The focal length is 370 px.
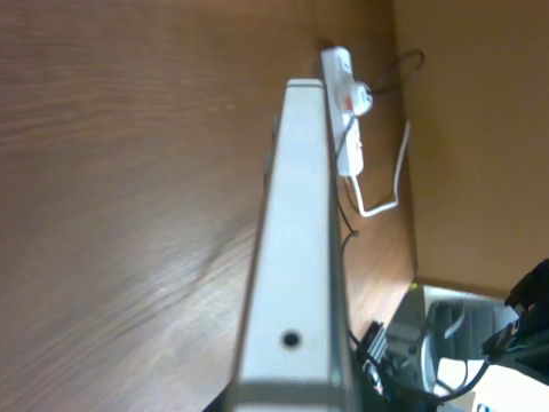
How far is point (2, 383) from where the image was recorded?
256mm

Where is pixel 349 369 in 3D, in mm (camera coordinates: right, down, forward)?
(14, 29, 66)

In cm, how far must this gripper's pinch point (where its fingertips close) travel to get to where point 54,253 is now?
24.7

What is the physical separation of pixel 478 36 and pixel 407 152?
31.0cm

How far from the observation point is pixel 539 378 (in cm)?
25.1

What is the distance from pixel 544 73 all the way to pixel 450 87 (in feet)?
0.64

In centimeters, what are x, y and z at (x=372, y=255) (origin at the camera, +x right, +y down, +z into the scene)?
(20.5, 10.4, 76.0)

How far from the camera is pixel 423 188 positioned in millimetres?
955

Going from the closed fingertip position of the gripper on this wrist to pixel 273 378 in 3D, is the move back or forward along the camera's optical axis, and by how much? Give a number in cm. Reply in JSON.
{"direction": "back", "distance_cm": 3.2}

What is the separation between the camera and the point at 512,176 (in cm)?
81.0

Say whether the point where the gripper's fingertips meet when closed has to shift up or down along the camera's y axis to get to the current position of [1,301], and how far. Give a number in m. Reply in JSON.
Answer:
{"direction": "down", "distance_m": 0.028}

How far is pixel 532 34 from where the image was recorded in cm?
71.8

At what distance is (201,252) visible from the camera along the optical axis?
0.39m

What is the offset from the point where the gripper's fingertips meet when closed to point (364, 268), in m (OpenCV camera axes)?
(0.172, 0.090, 0.633)

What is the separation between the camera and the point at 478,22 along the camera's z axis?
77.4 cm

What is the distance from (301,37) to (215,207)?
0.30 meters

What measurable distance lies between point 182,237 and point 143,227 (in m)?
0.04

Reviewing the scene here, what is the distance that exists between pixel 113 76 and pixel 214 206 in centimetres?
15.4

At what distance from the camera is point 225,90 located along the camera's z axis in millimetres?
415

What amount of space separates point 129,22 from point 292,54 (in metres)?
0.25

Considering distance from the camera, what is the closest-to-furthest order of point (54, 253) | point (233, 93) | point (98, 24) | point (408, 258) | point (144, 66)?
point (54, 253) → point (98, 24) → point (144, 66) → point (233, 93) → point (408, 258)

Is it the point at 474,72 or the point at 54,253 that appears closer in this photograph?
the point at 54,253

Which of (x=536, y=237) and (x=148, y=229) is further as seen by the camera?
(x=536, y=237)

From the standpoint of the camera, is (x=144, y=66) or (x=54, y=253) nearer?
(x=54, y=253)

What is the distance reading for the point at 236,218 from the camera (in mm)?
429

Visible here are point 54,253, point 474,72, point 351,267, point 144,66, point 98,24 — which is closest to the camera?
point 54,253

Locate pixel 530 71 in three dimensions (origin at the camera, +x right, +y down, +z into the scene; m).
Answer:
(0.542, -0.286, 0.735)
